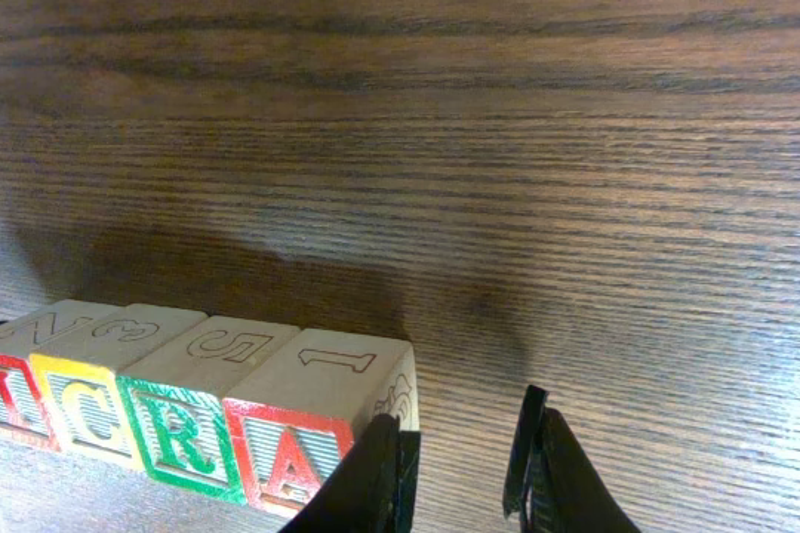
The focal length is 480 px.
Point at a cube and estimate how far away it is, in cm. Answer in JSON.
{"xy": [177, 384], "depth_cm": 10.1}
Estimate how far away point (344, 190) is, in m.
0.105
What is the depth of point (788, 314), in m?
0.084
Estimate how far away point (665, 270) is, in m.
0.089
